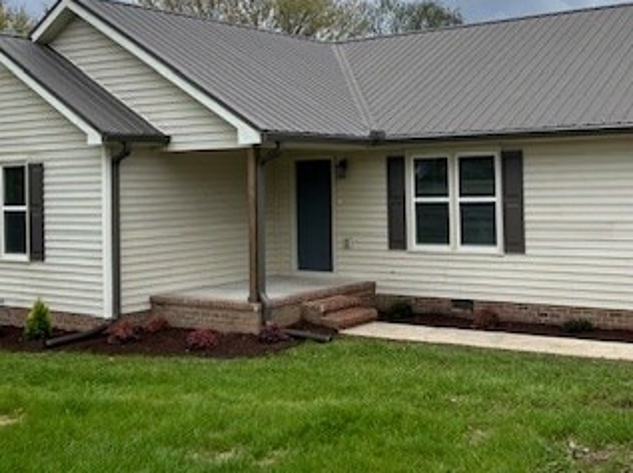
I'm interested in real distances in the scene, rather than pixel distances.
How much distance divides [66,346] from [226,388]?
13.7ft

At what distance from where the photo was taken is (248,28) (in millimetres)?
15887

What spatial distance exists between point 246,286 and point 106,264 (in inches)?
82.4

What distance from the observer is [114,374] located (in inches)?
365

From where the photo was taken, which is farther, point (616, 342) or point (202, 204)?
point (202, 204)

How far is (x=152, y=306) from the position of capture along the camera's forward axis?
1233 centimetres

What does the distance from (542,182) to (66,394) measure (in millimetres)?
6579

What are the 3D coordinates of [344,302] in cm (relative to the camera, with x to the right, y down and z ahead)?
(43, 95, 1216)

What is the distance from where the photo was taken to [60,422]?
6.88 m

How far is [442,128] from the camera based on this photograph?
11.9 m

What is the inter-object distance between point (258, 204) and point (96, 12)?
4.08 metres

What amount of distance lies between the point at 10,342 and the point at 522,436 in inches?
338

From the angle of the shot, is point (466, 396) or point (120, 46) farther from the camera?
point (120, 46)

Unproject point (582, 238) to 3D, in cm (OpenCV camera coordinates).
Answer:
(361, 4, 1086)

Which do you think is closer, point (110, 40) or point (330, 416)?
point (330, 416)

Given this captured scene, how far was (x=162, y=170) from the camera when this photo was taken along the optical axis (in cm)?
1247

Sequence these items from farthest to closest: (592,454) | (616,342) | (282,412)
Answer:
1. (616,342)
2. (282,412)
3. (592,454)

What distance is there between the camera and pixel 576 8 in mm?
13706

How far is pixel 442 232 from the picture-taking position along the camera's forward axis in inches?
482

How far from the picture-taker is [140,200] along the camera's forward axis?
12209 mm

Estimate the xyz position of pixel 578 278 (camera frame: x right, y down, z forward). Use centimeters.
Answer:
(357, 59, 1094)

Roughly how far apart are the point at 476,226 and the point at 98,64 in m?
6.28

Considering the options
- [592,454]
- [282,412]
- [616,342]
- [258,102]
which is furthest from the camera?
[258,102]
